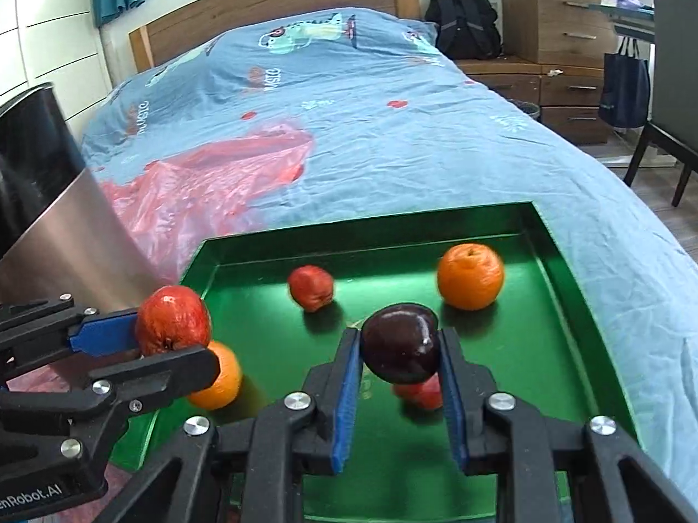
What's the z-distance of the dark plum at column 401, row 342 from the camera? (in cm) Leave out the unit.
10.5
Quick check: width of the dark plum at column 401, row 342? (in cm) Leave out the unit.
2.6
